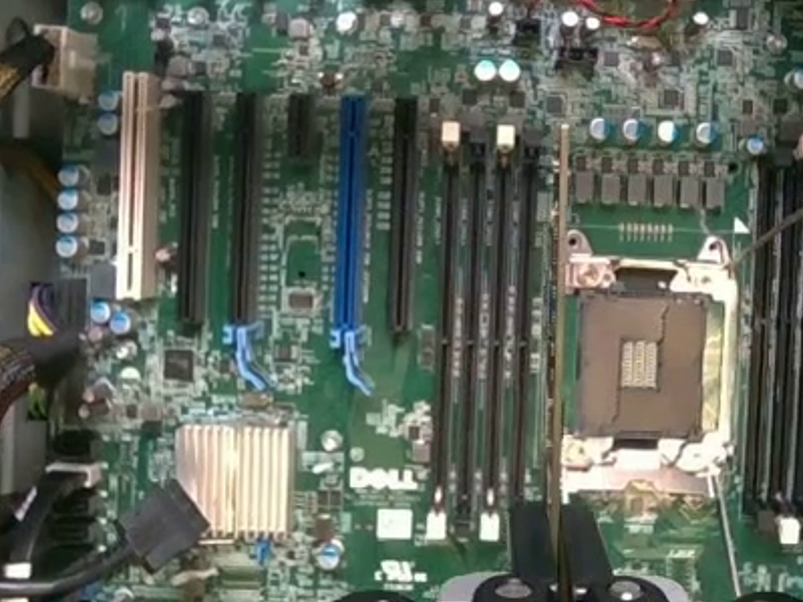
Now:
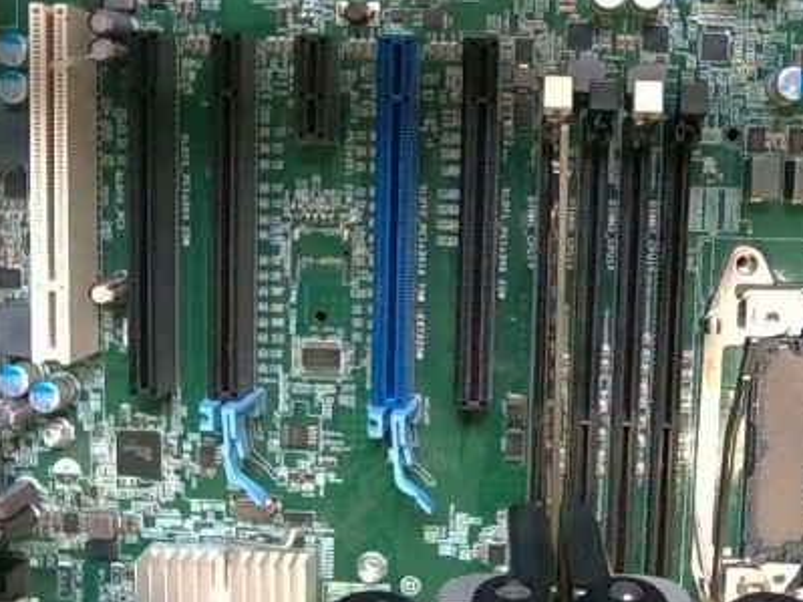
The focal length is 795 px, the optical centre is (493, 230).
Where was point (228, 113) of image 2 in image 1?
[246, 142]
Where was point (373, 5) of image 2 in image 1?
[339, 75]
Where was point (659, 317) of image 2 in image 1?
[518, 275]
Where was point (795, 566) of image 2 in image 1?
[609, 439]
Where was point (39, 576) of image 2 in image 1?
[108, 448]
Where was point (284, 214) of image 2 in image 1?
[279, 207]
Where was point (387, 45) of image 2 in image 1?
[347, 101]
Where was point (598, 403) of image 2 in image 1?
[480, 332]
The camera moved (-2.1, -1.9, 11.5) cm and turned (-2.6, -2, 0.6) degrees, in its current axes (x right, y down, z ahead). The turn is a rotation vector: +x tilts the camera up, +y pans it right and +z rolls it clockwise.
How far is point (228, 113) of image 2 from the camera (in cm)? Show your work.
Same point in image 1: (246, 142)
Lens distortion: small
Corrected for the turn = (246, 142) rotated by (2.6, 2, -0.6) degrees = (274, 109)
Disparity in x = 274 − 228 = 46 px
Pixels from centre = 274 − 493 = -219 px
Depth = (focal length × move right − pixels from centre × move ahead) / disparity = (795 × (-2.1) − (-219) × 11.5) / 46 = (-1669.5 − (-2518.5)) / 46 = 849 / 46 = 18.5 cm
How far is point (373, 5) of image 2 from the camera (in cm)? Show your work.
Same point in image 1: (339, 75)
Lens distortion: small
Corrected for the turn = (339, 75) rotated by (2.6, 2, -0.6) degrees = (364, 40)
Disparity in y = 40 − 5 = 35 px
Pixels from centre = 40 − 230 = -190 px
Depth = (focal length × move down − pixels from centre × move ahead) / disparity = (795 × (-1.9) − (-190) × 11.5) / 35 = (-1510.5 − (-2185)) / 35 = 674.5 / 35 = 19.3 cm
